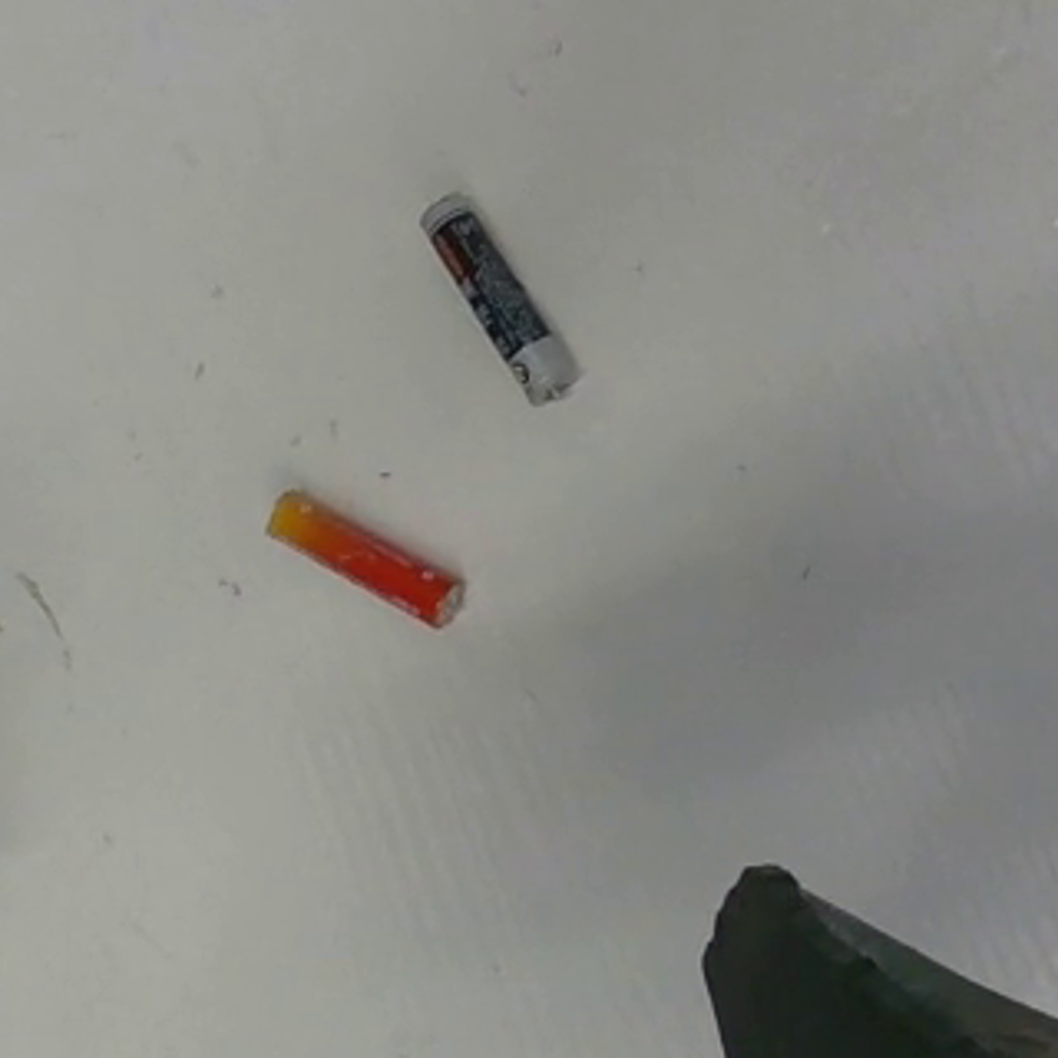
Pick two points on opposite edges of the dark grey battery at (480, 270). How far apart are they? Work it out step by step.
Real size ≈ 4.5 cm
Edges: (436, 203), (563, 396)
Apparent size = sqrt((563 - 436)^2 + (396 - 203)^2) = 231 px
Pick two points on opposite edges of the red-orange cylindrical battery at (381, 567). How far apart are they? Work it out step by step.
Real size ≈ 4.4 cm
Edges: (277, 508), (458, 610)
Apparent size = sqrt((458 - 277)^2 + (610 - 508)^2) = 208 px
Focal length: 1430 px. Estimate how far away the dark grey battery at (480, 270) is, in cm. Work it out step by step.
Distance from the camera = focal length * real size / apparent size = 1430 * 4.5 / 231 = 27.9 cm
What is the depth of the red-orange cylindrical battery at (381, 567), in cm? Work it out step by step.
Distance from the camera = focal length * real size / apparent size = 1430 * 4.4 / 208 = 30.3 cm
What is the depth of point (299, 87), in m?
0.289
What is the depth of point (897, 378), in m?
0.241
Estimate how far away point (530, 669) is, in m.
0.285
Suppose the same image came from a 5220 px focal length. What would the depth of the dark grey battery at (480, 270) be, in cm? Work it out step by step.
Distance from the camera = focal length * real size / apparent size = 5220 * 4.5 / 231 = 101.7 cm
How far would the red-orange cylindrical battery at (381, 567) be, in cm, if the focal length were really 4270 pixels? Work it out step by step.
Distance from the camera = focal length * real size / apparent size = 4270 * 4.4 / 208 = 90.3 cm
